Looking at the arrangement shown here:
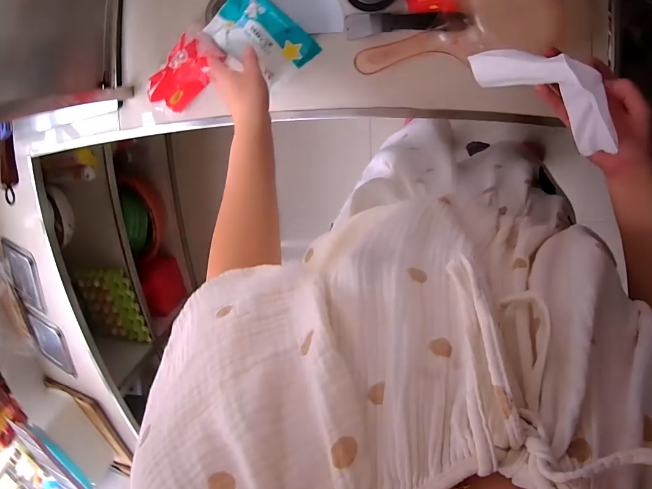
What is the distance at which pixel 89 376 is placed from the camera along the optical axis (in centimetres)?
88.2

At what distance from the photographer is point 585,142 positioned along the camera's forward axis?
25.5cm

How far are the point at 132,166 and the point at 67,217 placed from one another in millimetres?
297

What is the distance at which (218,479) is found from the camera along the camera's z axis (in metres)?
0.150

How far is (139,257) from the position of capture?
1235 mm

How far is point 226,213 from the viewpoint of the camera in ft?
1.272

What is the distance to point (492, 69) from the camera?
0.275 meters

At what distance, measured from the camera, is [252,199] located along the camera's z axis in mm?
384

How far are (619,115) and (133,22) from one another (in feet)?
2.230

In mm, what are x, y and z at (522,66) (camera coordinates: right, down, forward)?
(157, -149, 256)

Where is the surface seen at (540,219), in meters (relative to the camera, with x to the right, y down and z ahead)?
(0.234, -0.027, 0.363)

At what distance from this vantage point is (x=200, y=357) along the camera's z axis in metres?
0.216

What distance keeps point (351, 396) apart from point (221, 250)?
24.3 centimetres

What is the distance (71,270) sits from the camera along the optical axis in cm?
108.9

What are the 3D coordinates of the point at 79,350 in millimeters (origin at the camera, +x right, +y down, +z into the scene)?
(-723, 299, 880)

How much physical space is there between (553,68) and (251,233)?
0.318 meters
